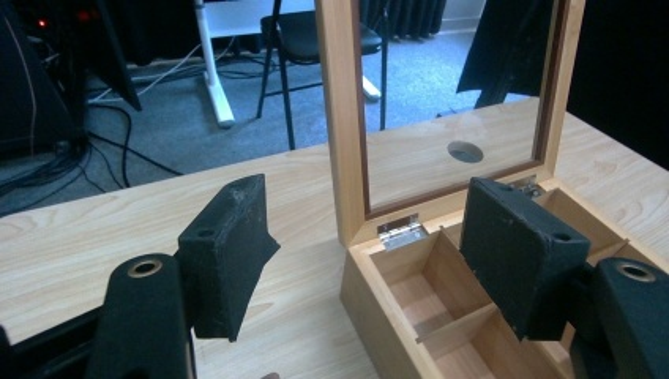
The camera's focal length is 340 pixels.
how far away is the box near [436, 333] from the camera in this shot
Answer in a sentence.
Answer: From the viewpoint of this photo, the box near [436, 333] is 0.21 m away.
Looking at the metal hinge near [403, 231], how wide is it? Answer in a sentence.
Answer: The true width of the metal hinge near [403, 231] is 0.02 m.
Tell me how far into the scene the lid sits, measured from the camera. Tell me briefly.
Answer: The scene depth at the lid is 0.26 m.
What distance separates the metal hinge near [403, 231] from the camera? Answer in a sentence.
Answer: The metal hinge near [403, 231] has a depth from the camera of 0.27 m.
